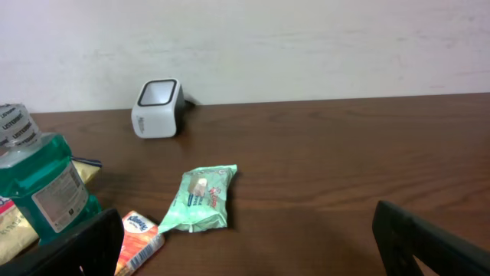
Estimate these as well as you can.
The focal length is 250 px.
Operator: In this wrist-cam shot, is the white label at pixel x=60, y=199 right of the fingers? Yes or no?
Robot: No.
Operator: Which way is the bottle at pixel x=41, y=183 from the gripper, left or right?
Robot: left
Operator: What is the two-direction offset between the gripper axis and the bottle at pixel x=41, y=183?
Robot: 0.200 meters left, 0.072 meters down.
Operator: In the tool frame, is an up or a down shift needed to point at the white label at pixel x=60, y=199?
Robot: Down.
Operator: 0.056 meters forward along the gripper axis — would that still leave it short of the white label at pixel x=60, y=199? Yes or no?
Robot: Yes.
